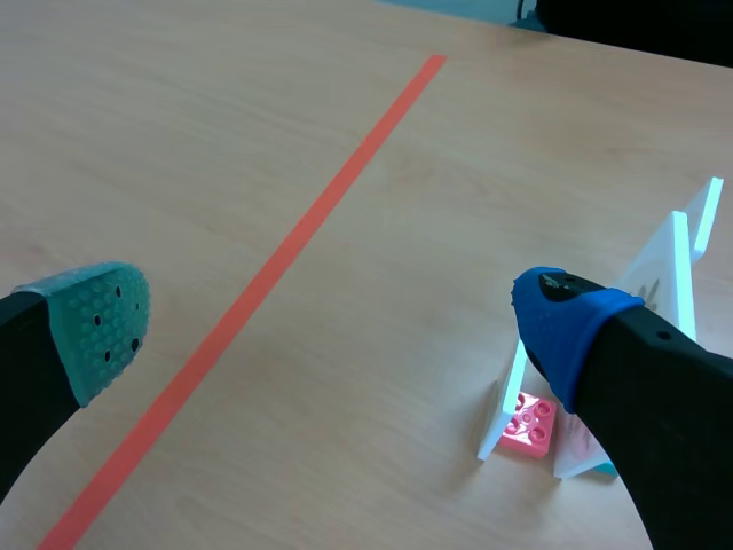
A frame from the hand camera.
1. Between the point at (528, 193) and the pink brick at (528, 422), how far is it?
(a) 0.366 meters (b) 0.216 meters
b
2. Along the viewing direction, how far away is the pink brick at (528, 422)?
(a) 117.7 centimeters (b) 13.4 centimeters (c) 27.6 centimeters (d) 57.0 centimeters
c
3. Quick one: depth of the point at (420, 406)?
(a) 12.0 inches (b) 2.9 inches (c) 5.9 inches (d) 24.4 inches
a
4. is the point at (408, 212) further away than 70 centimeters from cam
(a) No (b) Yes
a
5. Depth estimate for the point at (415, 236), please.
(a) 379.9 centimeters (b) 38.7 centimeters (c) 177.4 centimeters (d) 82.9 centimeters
b
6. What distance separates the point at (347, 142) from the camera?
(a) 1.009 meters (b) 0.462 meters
b
